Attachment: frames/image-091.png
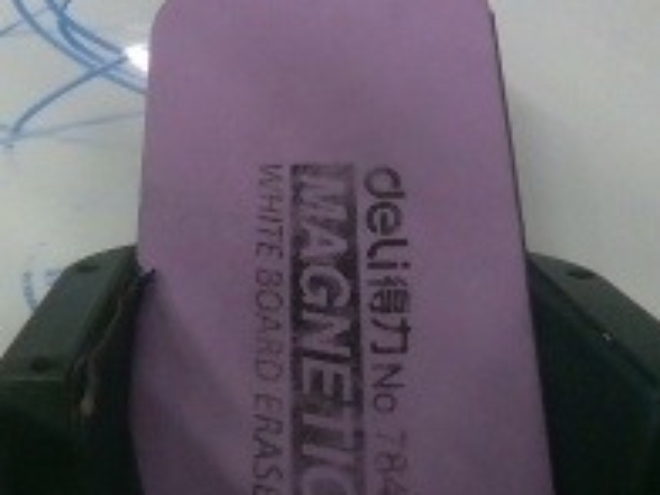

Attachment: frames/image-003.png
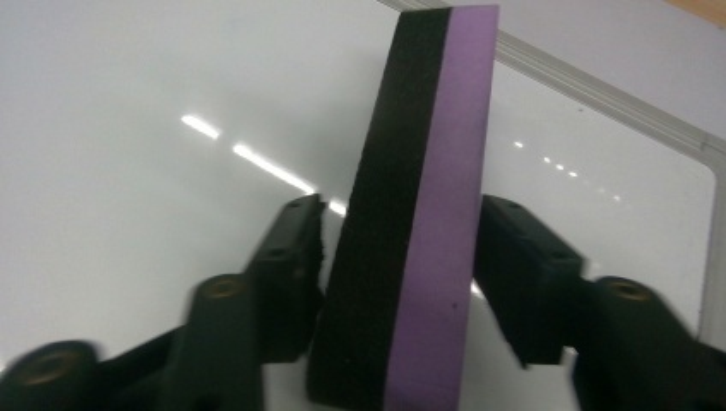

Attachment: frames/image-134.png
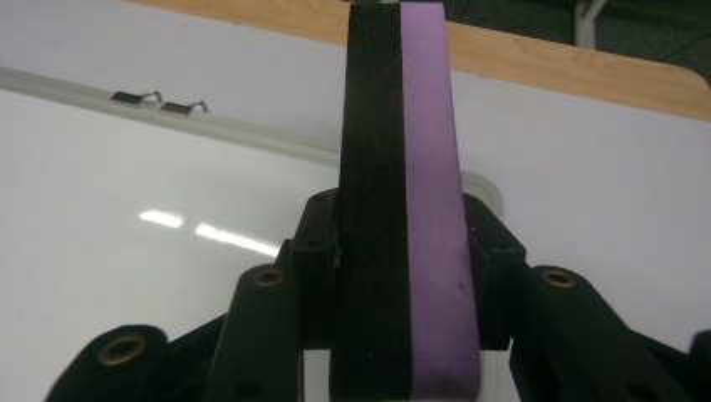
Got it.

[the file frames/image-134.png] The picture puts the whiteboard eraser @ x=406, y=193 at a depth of 8.1 centimeters.
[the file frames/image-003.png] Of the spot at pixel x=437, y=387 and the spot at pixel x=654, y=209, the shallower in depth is the spot at pixel x=437, y=387.
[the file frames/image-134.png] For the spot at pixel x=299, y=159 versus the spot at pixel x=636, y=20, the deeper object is the spot at pixel x=636, y=20.
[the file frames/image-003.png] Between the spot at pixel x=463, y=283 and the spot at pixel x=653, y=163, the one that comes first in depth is the spot at pixel x=463, y=283.
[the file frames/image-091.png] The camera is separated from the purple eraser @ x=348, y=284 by 8.3 centimeters.
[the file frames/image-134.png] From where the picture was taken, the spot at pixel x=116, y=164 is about 20.4 centimeters away.
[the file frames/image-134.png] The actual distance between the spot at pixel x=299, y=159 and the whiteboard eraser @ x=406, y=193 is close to 13.9 centimeters.
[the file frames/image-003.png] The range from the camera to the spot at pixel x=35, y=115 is 13.1 centimeters.
